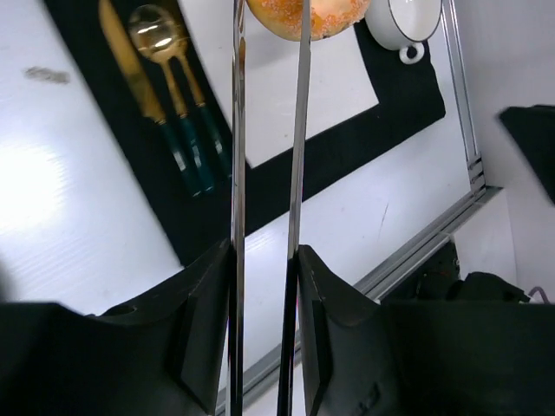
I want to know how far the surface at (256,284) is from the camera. 422 millimeters
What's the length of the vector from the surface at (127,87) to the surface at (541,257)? 815 millimeters
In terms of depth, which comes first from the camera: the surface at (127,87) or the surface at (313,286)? The surface at (313,286)
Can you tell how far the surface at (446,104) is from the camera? 565 millimeters
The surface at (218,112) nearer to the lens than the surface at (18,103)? Nope
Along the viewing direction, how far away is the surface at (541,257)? 699 millimeters
